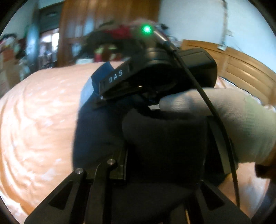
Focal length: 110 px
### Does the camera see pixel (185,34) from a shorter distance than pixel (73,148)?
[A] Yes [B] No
B

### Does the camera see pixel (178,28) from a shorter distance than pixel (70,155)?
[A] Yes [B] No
B

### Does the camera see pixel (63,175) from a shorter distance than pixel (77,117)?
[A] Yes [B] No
A

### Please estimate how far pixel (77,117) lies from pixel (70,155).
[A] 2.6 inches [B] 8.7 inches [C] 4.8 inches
C

